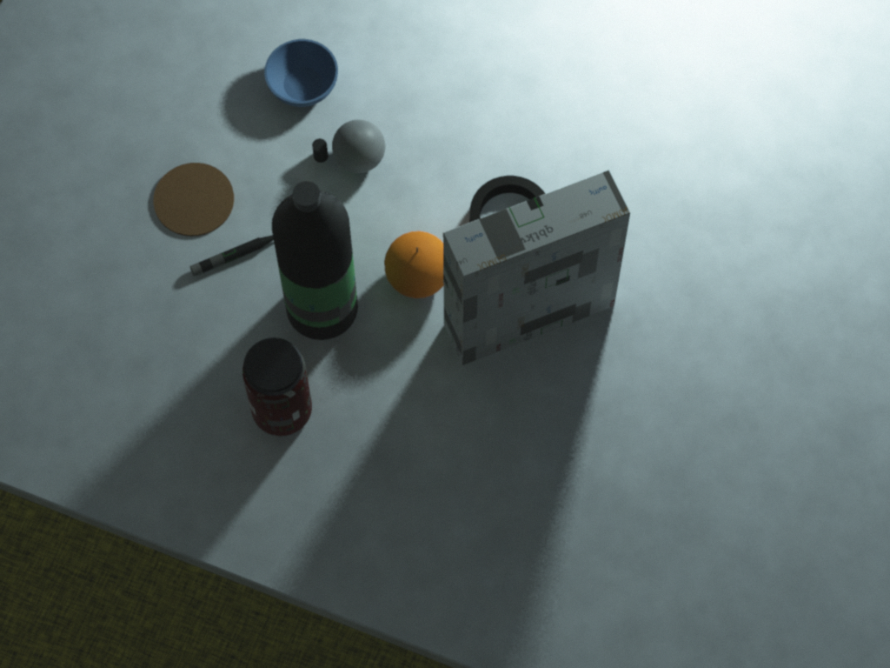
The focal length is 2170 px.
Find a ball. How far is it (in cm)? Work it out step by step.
Location: (358, 146)
Endpoints: (358, 119), (358, 172)
Apparent size = 172 - 119 = 53 px
True size ≈ 6.5 cm
Distance from the camera = focal length * true size / apparent size = 2170 * 6.5 / 53 = 266.1 cm
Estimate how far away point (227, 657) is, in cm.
326.5
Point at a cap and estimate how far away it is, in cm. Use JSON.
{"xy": [320, 150], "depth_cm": 269.9}
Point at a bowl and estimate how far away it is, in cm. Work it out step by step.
Location: (301, 72)
Endpoints: (264, 73), (337, 73)
Apparent size = 337 - 264 = 73 px
True size ≈ 9.3 cm
Distance from the camera = focal length * true size / apparent size = 2170 * 9.3 / 73 = 276.5 cm
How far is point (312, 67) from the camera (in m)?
2.774
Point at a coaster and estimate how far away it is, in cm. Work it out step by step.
Location: (193, 199)
Endpoints: (166, 227), (221, 171)
Apparent size = sqrt((221 - 166)^2 + (227 - 171)^2) = 78 px
True size ≈ 10.0 cm
Distance from the camera = focal length * true size / apparent size = 2170 * 10.0 / 78 = 278.2 cm
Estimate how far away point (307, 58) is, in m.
2.772
